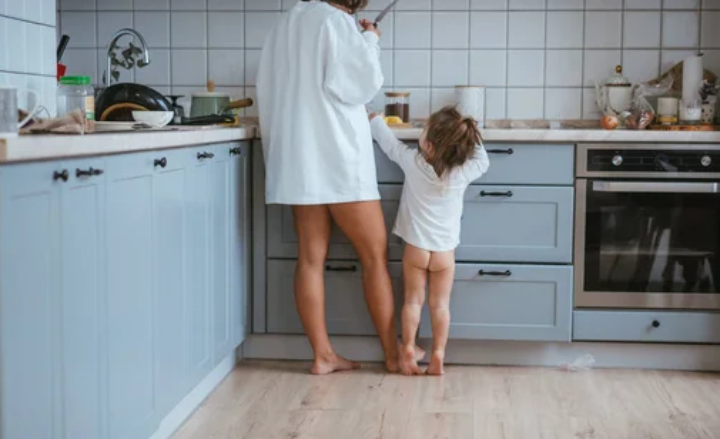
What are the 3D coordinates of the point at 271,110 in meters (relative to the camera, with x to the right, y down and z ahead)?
(-0.30, -0.38, 3.86)

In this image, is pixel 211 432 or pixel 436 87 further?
pixel 436 87

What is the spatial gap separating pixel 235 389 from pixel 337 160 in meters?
0.85

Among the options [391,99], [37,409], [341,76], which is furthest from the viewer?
[391,99]

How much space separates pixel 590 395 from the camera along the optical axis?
12.2ft

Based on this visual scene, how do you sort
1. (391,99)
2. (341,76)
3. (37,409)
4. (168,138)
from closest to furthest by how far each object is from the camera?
1. (37,409)
2. (168,138)
3. (341,76)
4. (391,99)

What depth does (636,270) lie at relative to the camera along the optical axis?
13.3 feet

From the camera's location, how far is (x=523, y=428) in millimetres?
3318

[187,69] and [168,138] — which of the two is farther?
[187,69]

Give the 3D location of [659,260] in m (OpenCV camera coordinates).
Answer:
(1.09, 0.15, 4.06)

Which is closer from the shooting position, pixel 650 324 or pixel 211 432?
pixel 211 432

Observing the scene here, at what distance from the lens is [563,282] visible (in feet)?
13.4

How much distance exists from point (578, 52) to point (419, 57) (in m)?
0.64

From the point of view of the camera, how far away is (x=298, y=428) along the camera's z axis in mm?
3309

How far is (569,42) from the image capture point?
4525 millimetres

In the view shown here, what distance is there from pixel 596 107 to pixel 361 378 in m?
1.52

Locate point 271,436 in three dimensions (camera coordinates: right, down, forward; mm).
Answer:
(-255, 626, 3221)

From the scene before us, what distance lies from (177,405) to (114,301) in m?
0.86

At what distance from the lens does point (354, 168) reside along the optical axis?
151 inches

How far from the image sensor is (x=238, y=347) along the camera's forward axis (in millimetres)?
4267

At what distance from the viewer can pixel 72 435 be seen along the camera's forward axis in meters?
2.28

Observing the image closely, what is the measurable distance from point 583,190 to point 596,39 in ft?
2.62

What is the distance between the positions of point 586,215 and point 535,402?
785 mm
